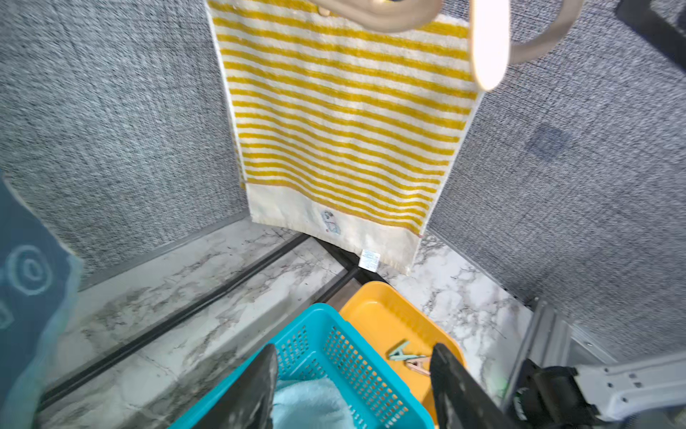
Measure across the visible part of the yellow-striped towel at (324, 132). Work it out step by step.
Actual size: about 30.9 cm
Edges: (233, 123), (458, 147)
Size in pixels = sqrt((458 - 233)^2 + (147 - 123)^2) = 226 px
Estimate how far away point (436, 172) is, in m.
0.30
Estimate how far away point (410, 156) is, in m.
0.30
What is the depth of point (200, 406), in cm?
30.1
